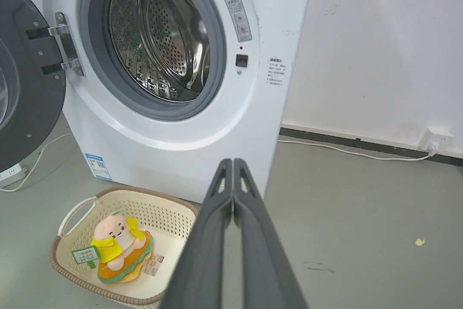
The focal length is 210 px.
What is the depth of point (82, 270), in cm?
46.7
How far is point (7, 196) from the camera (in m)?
0.717
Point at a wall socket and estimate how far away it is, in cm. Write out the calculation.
Position in the image: (437, 135)
Edges: (422, 137), (451, 143)
Size in the image = sqrt((451 - 422)^2 + (143 - 137)^2) = 30 px
Physical size: about 11.3 cm
Distance from the camera = focal length * physical size / size in the image = 210 * 11.3 / 30 = 79.1 cm
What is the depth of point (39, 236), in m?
0.605
